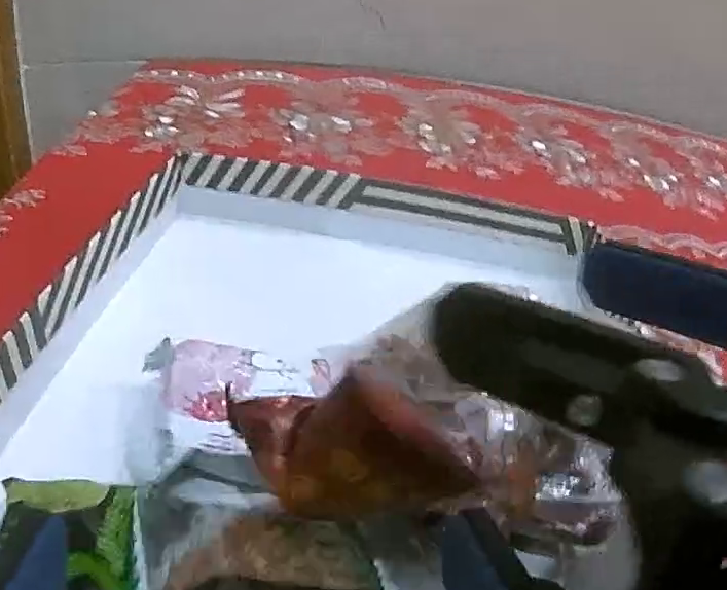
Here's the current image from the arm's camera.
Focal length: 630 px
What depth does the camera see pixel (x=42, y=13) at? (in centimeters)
It's roughly 59.7 cm from the lens.
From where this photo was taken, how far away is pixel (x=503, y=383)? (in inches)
That's 4.1 in.
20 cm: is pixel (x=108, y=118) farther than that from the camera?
yes
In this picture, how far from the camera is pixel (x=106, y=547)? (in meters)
Around 0.139 m.
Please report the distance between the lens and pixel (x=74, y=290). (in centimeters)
Approximately 22.6 cm.
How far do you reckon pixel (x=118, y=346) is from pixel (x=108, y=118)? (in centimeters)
About 29.3 cm, straight-line.
